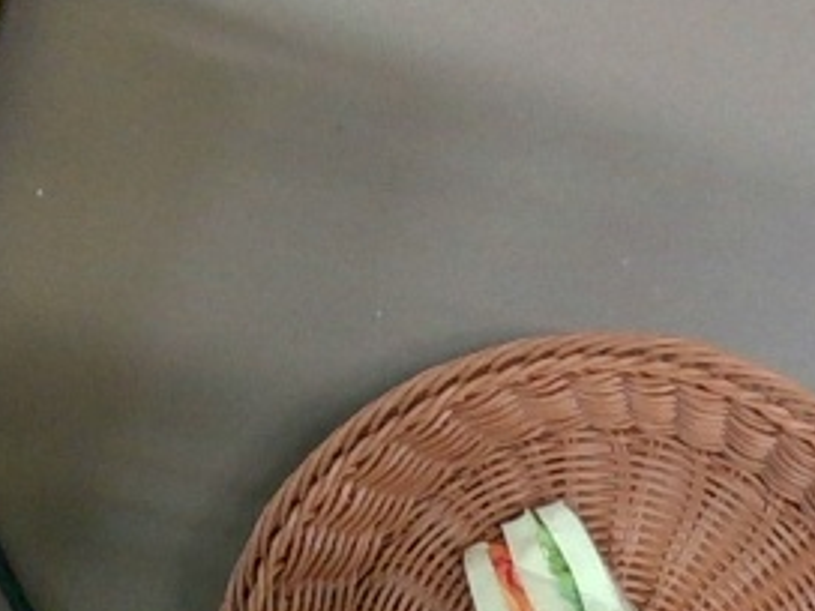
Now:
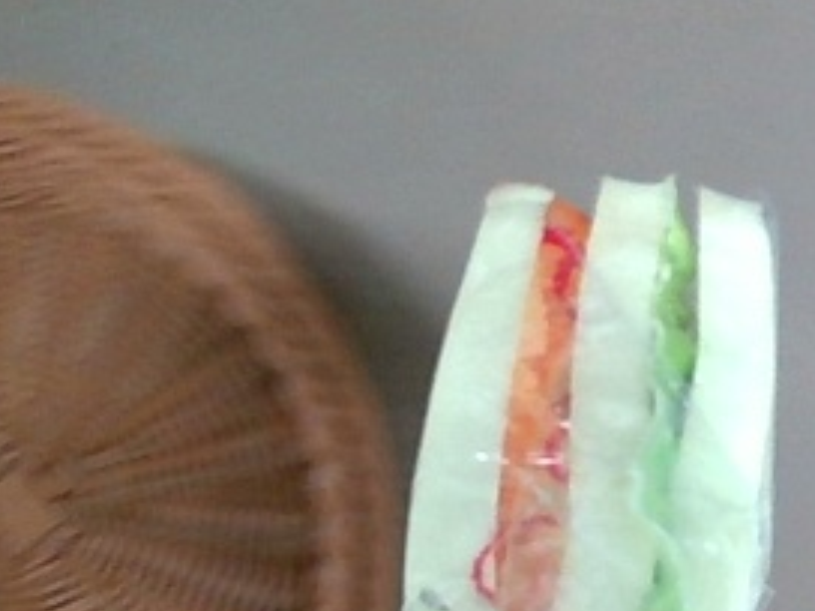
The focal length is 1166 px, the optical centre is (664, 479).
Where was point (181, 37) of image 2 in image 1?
[765, 283]
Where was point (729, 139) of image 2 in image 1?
out of view
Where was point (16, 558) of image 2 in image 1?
out of view
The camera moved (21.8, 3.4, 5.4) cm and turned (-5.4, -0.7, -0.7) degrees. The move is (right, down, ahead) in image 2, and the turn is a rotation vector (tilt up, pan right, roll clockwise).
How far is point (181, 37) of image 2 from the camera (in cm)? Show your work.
Same point in image 1: (765, 283)
Lens distortion: small
Without the rotation = (765, 283) rotated by (5.4, 0.7, 0.7) degrees = (785, 169)
Disparity in x = 785 - 181 = 604 px
Pixels from centre = 785 - 664 = 121 px
Depth = (focal length * move right - pixels from centre * move ahead) / disparity = (1166 * 21.8 - 121 * 5.4) / 604 = (25418.8 - 653.4) / 604 = 24765.4 / 604 = 41.0 cm
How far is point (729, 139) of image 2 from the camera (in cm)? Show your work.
Same point in image 1: out of view, so can't triangulate
Estimated depth ~ 40.9 cm
